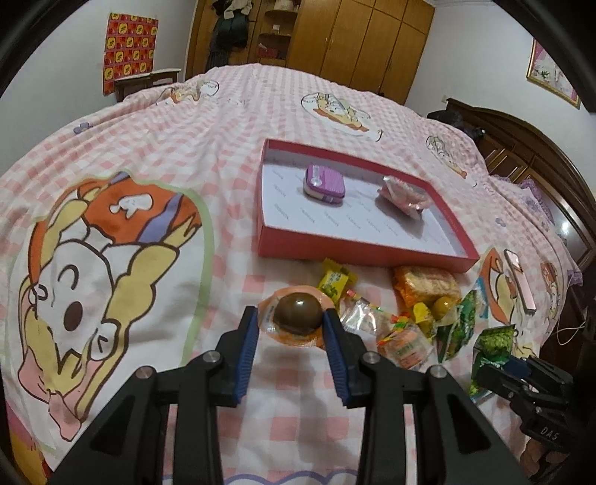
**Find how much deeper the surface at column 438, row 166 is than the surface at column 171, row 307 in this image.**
475 millimetres

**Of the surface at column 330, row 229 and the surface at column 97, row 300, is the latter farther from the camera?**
No

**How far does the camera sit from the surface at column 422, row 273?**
201 millimetres

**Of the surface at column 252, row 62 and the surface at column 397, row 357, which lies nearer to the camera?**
The surface at column 397, row 357

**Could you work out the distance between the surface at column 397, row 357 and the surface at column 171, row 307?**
168 millimetres

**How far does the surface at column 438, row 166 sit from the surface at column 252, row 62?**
2912 millimetres

